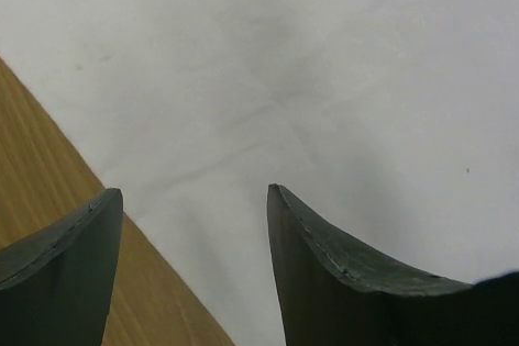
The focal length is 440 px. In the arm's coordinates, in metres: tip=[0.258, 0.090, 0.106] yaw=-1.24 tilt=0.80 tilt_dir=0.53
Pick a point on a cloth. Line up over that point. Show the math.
Cloth: pixel (337, 37)
Where the gripper would land: (230, 162)
Offset right in the image ≈ 0.053 m
Offset up in the image ≈ 0.062 m
Image right, in the arm's axes = (cos(yaw), sin(yaw)) = (cos(-1.24), sin(-1.24)) = (0.325, -0.946)
Image up, in the arm's axes = (-sin(yaw), cos(yaw)) = (0.946, 0.325)
Move = offset right × image right + offset up × image up = 0.053 × (0.325, -0.946) + 0.062 × (0.946, 0.325) = (0.076, -0.030) m
New position = tip + move = (0.258, 0.090) + (0.076, -0.030) = (0.334, 0.060) m
Length of the move = √(0.076² + (-0.030)²) = 0.082 m
Lined up already (within 0.02 m)? 0.082 ≥ 0.02, so no
